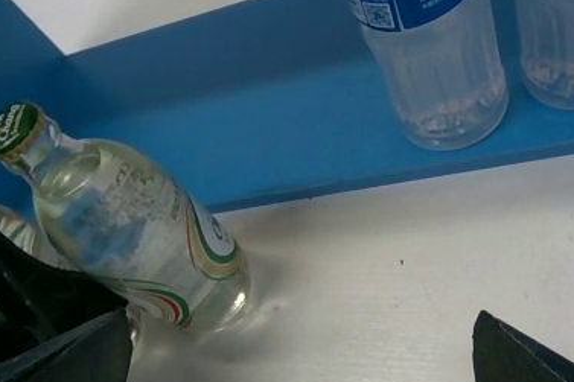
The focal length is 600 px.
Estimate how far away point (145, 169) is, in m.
0.279
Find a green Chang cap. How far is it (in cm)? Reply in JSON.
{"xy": [14, 128], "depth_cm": 23.7}
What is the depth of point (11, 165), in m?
0.243
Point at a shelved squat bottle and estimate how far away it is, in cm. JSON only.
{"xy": [113, 212], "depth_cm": 26.7}
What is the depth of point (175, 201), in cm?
28.9
